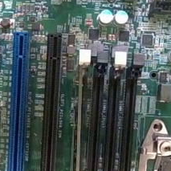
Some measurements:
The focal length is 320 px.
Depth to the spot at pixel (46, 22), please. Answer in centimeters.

It's about 20.1 cm away.

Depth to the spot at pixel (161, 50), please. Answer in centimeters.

It's about 20.6 cm away.

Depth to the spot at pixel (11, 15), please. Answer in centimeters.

It's about 19.9 cm away.

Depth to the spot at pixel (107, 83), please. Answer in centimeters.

It's about 20.0 cm away.

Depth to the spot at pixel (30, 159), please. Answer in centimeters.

It's about 19.6 cm away.

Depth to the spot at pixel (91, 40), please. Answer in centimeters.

It's about 20.3 cm away.

